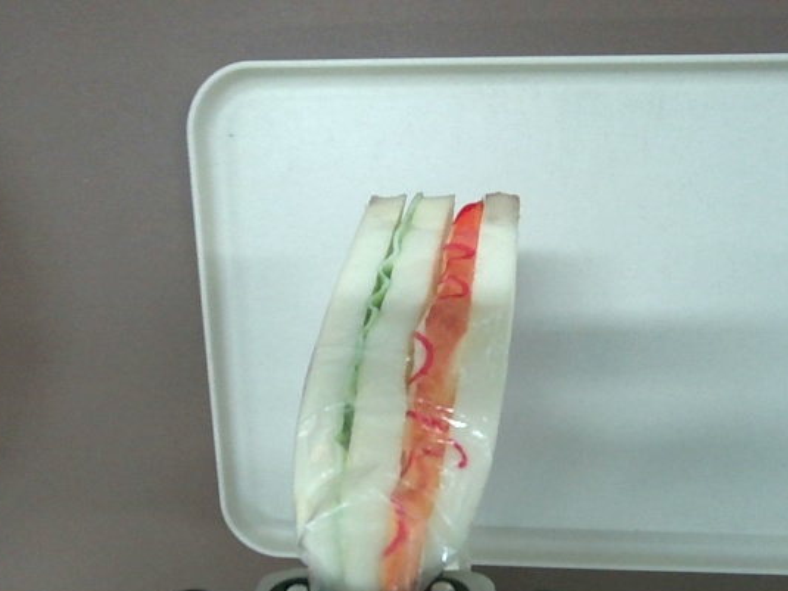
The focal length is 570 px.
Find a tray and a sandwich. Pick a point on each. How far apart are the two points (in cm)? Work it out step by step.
Tray: pixel (690, 295), depth ≈ 29.3 cm
Sandwich: pixel (404, 414), depth ≈ 12.9 cm
Offset across the image ≈ 14.7 cm
Depth offset = 29.3 - 12.9 = 16.4 cm
Distance = √(offset across the image² + depth offset²) = √(14.7² + 16.4²) = 22.0 cm
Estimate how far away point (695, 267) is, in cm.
28.9
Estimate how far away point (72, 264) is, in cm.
31.3
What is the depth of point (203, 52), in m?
0.28
